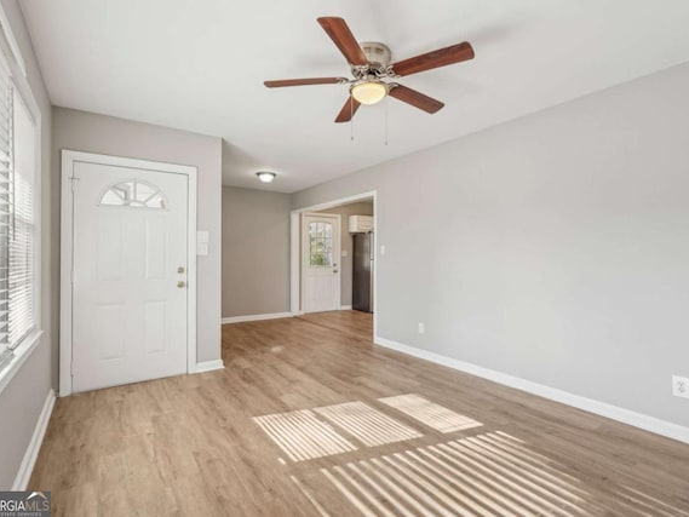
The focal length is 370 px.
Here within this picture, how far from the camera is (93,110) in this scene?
342 cm

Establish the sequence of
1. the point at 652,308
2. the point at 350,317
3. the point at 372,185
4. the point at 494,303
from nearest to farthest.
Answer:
the point at 652,308 < the point at 494,303 < the point at 372,185 < the point at 350,317

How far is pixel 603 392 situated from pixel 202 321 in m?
3.66

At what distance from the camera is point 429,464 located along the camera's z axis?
85.2 inches

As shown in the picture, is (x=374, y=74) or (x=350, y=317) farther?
(x=350, y=317)

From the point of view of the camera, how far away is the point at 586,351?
2.87 metres

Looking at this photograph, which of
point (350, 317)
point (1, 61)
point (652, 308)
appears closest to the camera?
point (1, 61)

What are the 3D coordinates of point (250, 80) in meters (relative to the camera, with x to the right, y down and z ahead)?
(-0.68, -1.30, 2.77)

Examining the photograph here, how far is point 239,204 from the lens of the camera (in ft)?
22.7

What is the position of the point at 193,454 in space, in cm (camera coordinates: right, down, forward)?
(-92, 120, 233)

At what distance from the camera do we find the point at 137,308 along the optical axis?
3660 mm

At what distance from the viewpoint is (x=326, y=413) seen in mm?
2925

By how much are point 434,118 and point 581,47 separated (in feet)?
4.38

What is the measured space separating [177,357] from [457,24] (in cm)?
372

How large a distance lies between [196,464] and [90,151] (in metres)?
2.86

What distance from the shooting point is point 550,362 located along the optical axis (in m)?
3.11

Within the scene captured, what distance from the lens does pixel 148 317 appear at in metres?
3.71

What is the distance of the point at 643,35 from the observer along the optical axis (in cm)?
212

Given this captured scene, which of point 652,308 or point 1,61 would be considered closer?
point 1,61

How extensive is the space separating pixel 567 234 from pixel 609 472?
1.74 m

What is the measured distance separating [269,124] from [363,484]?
311cm

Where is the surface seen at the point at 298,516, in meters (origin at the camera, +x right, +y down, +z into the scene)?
(-0.21, 1.20, 1.75)

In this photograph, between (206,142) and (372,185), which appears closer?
(206,142)
